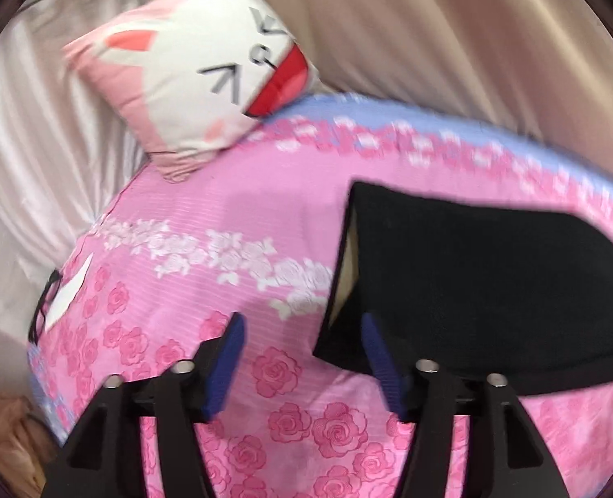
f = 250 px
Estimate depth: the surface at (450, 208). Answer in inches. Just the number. 9.0
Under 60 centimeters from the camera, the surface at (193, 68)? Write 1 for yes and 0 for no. 1
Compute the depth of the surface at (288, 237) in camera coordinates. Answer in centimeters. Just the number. 24.4
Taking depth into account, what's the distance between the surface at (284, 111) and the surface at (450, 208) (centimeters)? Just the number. 37.6
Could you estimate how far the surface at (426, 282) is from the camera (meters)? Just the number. 0.190
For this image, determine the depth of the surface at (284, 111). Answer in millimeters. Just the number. 453
